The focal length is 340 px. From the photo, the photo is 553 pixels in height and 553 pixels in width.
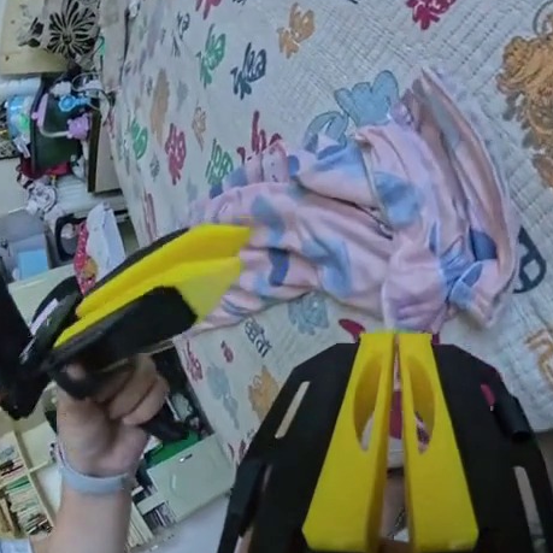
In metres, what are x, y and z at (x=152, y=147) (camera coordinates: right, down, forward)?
(-0.318, -0.315, 0.825)

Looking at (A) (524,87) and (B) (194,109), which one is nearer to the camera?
(A) (524,87)

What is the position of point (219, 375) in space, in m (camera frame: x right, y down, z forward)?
(-0.130, 0.207, 0.734)

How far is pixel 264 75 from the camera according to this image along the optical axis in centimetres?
39.7

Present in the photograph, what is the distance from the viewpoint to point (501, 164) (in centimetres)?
19.5

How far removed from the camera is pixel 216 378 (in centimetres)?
76.6

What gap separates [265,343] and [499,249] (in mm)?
382

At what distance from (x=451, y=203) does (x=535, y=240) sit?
71mm

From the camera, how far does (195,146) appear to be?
1.953ft

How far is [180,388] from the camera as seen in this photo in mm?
2650

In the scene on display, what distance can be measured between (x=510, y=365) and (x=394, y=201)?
0.533 feet

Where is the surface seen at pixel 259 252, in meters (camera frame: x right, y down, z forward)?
(-0.023, -0.031, 0.457)

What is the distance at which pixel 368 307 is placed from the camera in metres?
0.32

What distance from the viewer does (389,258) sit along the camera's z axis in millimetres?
283

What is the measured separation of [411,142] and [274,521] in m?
0.27

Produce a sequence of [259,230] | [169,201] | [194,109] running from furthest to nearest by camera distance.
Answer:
1. [169,201]
2. [194,109]
3. [259,230]

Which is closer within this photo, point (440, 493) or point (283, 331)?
point (440, 493)

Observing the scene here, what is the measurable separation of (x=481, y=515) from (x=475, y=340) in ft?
0.72

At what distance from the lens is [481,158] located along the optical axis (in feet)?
0.68

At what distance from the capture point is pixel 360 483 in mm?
60

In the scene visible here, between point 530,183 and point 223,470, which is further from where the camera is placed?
point 223,470

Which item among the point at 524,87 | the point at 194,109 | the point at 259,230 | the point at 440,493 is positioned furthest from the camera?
the point at 194,109

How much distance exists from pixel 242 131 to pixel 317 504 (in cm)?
46.5
